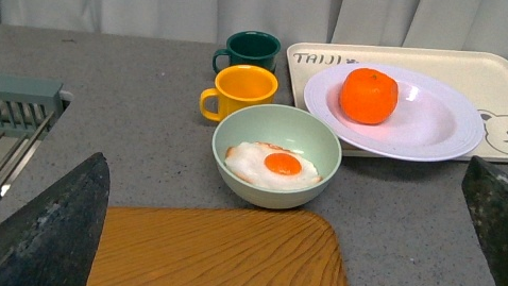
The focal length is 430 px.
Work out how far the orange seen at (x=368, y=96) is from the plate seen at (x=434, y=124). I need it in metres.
0.113 m.

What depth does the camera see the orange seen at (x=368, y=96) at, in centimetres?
53.7 cm.

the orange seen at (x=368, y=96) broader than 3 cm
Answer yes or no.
Yes.

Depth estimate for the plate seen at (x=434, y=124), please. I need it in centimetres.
57.1 cm.

